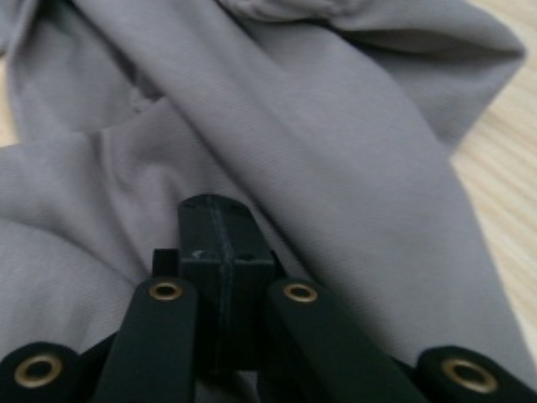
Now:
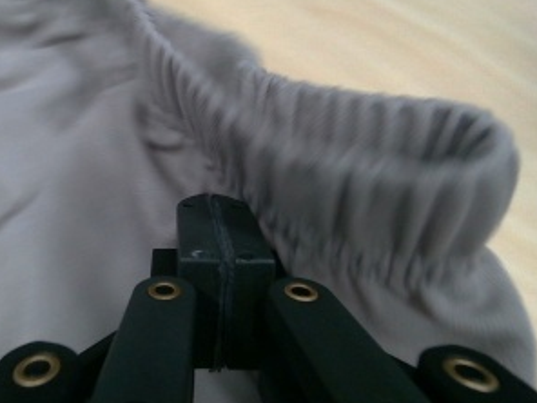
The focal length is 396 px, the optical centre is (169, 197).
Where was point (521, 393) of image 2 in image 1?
on the gripper
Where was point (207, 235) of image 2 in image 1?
on the gripper
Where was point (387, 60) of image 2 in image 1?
out of view
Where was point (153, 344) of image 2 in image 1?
on the gripper
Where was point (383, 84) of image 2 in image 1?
out of view
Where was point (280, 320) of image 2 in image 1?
on the gripper
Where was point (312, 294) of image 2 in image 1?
on the gripper
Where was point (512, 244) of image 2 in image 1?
out of view
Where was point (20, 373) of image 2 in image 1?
on the gripper
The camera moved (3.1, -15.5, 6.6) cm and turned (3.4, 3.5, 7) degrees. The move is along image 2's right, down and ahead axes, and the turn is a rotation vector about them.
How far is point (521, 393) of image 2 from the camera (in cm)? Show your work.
Same point in image 1: it moves with the camera, so can't triangulate
Depth ≈ 5.1 cm
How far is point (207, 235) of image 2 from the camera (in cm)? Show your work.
Same point in image 1: it moves with the camera, so can't triangulate
Depth ≈ 8.5 cm
